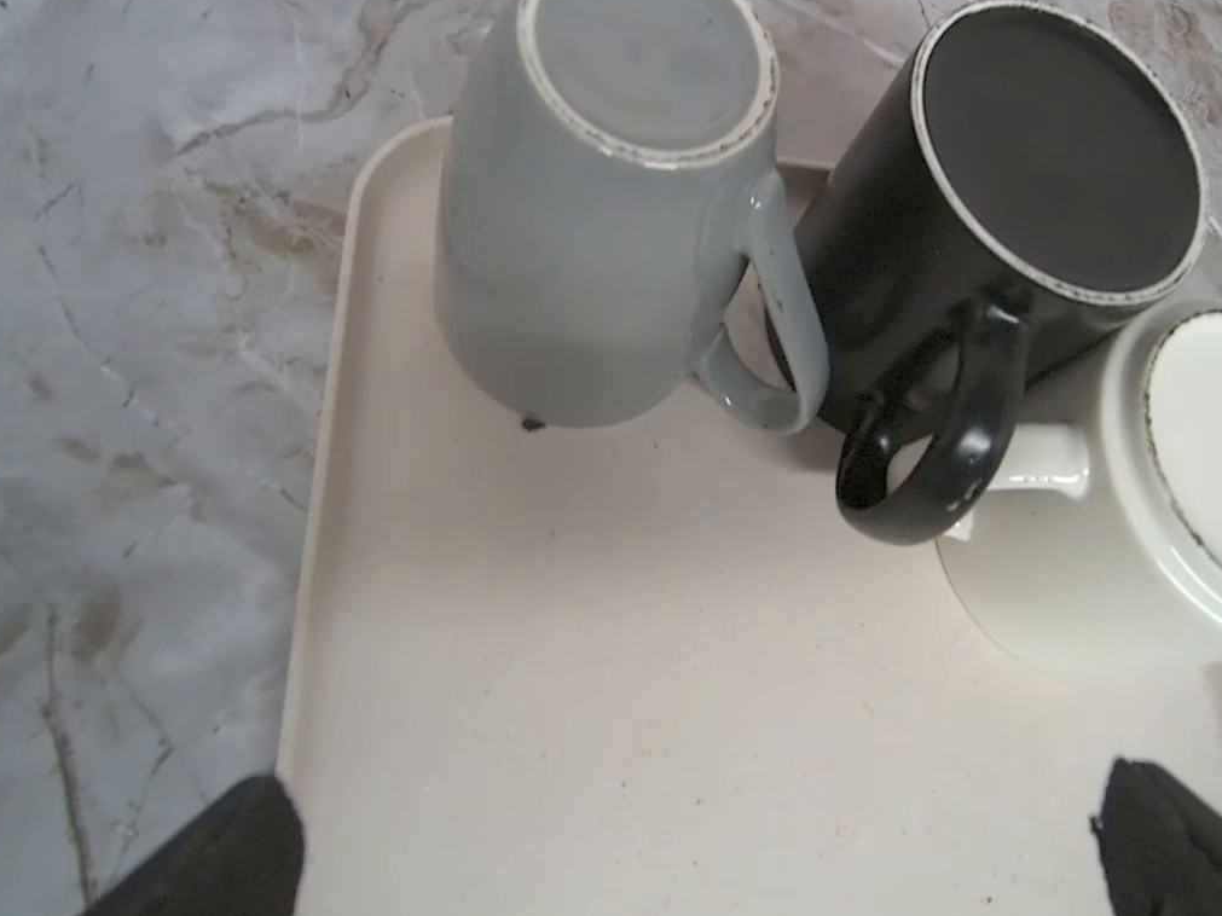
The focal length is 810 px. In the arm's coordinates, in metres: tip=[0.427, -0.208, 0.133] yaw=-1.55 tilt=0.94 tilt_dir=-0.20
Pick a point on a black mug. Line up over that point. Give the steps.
Black mug: pixel (1005, 214)
Where the gripper would land: (571, 787)
Error right in the image ≈ 0.071 m
Error up in the image ≈ 0.103 m
Image right, in the arm's axes = (cos(yaw), sin(yaw)) = (cos(-1.55), sin(-1.55)) = (0.021, -1.000)
Image up, in the arm's axes = (-sin(yaw), cos(yaw)) = (1.000, 0.021)
Move = error right · image right + error up · image up = 0.071 · (0.021, -1.000) + 0.103 · (1.000, 0.021) = (0.104, -0.069) m
Target = tip + move = (0.427, -0.208) + (0.104, -0.069) = (0.531, -0.277) m
Distance to move = √(0.104² + (-0.069)²) = 0.125 m
Already lined up (within 0.02 m)? 0.125 ≥ 0.02, so no
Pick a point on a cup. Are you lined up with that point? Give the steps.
Cup: pixel (1174, 531)
Where the gripper would land: (571, 787)
Error right in the image ≈ 0.117 m
Error up in the image ≈ 0.047 m
Image right, in the arm's axes = (cos(yaw), sin(yaw)) = (cos(-1.55), sin(-1.55)) = (0.021, -1.000)
Image up, in the arm's axes = (-sin(yaw), cos(yaw)) = (1.000, 0.021)
Move = error right · image right + error up · image up = 0.117 · (0.021, -1.000) + 0.047 · (1.000, 0.021) = (0.049, -0.116) m
Target = tip + move = (0.427, -0.208) + (0.049, -0.116) = (0.476, -0.324) m
Distance to move = √(0.049² + (-0.116)²) = 0.126 m
Lined up (within 0.02 m)? 0.126 ≥ 0.02, so no
